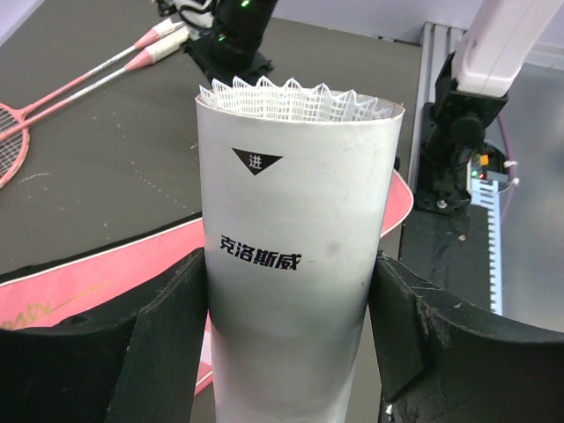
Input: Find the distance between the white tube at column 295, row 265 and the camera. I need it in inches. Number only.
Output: 4
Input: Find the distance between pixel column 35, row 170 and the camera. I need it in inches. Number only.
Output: 19
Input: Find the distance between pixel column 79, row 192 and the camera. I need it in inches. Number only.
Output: 18
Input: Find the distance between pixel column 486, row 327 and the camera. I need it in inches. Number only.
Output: 3
